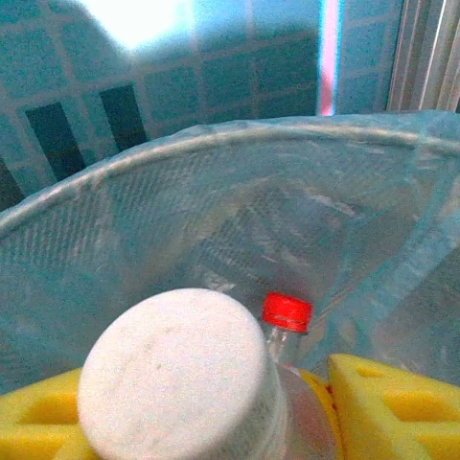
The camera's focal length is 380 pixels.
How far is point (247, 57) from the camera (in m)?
0.244
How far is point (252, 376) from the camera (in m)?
0.052
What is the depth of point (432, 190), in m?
0.172
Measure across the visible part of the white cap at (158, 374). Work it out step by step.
Physical size ≈ 2.9 cm
Edge pixels: (81, 374), (264, 374)
Size in pixels = 264 - 81 = 183 px
